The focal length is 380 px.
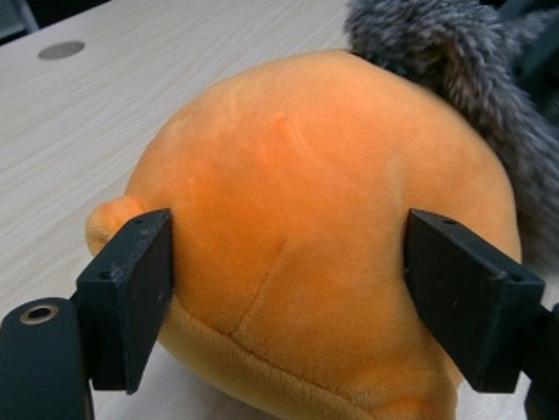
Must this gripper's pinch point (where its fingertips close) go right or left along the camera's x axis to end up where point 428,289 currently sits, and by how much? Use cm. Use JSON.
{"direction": "right", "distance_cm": 3.1}

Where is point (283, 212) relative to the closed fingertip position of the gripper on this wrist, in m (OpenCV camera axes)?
(-0.001, -0.007, -0.026)

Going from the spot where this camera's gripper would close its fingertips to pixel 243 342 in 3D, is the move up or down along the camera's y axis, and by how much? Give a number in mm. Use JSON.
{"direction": "down", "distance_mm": 23}

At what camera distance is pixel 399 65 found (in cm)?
13.4

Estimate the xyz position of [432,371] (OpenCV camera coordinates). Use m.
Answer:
(0.034, 0.036, 0.087)

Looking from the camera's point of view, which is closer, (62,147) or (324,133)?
(324,133)

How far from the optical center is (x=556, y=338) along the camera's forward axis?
62mm

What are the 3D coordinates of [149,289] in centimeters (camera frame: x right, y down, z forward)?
(-2.7, 1.7, 7.7)

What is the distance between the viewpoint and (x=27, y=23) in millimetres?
1709

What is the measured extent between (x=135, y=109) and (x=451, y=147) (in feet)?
0.872

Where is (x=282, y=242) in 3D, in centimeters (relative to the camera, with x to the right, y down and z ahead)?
(0.0, 0.7, 8.7)

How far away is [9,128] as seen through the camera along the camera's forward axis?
28.8cm

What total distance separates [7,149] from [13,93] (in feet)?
0.322

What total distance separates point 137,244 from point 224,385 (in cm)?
4.4

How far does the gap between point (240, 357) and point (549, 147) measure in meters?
0.118

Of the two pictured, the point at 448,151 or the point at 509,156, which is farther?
the point at 509,156

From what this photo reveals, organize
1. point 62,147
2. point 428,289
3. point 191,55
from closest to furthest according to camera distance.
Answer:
point 428,289
point 62,147
point 191,55

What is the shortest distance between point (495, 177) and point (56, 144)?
280 millimetres

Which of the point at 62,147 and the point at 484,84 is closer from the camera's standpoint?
the point at 484,84

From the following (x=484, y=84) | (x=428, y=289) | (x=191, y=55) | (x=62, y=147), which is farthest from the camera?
(x=191, y=55)

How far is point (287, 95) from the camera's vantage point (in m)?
0.096

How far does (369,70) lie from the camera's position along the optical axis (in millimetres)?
102

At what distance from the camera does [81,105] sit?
0.307 meters

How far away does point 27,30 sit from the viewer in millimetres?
1733

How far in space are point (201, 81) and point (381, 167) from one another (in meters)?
0.273

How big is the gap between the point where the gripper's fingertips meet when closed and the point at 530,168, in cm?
8.3

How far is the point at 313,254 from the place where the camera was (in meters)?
0.087
